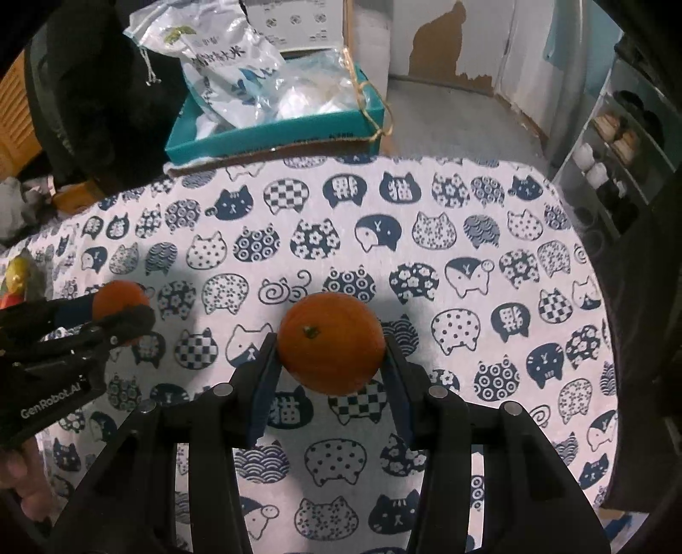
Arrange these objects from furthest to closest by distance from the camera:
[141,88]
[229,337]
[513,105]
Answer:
[513,105] > [141,88] > [229,337]

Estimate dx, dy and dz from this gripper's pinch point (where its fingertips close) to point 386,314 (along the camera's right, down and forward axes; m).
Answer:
(0.042, -0.008, 0.065)

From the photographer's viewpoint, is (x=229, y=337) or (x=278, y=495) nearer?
(x=278, y=495)

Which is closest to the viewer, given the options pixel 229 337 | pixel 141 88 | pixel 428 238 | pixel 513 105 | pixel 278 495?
pixel 278 495

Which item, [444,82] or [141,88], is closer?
[141,88]

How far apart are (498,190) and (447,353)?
0.176 metres

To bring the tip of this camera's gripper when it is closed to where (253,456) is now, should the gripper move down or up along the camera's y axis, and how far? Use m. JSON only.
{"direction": "down", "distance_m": 0.091}

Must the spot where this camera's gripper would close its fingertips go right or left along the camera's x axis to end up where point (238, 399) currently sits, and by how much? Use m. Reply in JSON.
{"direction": "left", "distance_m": 0.029}

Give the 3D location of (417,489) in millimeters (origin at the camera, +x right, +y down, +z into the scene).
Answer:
(61, 147, 129)

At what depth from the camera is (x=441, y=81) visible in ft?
3.664

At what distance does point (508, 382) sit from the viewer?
0.510 feet

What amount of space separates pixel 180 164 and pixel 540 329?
0.507 m

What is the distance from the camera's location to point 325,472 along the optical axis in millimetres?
141

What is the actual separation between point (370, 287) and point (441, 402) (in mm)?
139

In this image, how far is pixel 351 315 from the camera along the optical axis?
9.9cm

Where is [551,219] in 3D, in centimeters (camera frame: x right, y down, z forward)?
(22.5, -5.7, 19.2)

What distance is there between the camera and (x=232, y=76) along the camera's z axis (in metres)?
0.315

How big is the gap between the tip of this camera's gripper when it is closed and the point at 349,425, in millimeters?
73

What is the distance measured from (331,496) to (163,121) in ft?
2.226

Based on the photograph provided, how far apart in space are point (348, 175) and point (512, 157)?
1.057 meters

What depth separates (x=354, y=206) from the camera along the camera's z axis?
0.728ft

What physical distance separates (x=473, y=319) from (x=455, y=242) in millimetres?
70

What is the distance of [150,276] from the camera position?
0.209 m

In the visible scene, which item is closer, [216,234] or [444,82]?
[216,234]

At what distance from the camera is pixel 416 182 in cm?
22.4

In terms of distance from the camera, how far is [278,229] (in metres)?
0.221

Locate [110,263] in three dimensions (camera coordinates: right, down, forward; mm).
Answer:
(-235, -13, 210)
